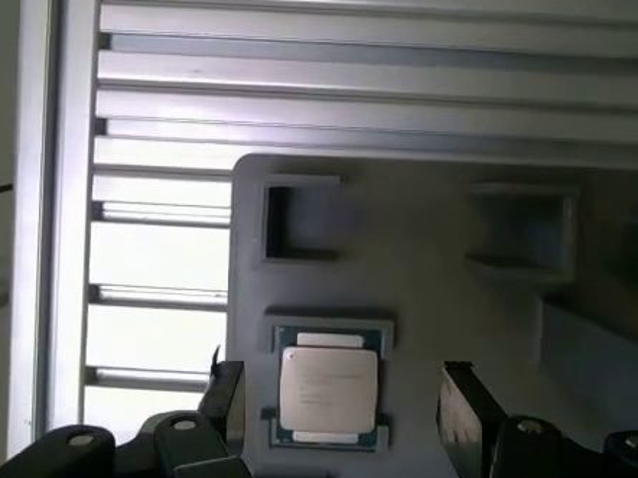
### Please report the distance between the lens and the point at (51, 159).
26.4 cm

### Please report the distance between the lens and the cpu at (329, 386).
25.3 cm

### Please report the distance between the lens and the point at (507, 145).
26.7 cm

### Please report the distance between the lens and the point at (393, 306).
26.5 cm

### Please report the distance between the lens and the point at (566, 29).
26.1 cm

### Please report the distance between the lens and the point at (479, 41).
26.1 cm

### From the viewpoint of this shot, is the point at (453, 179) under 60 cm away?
Yes

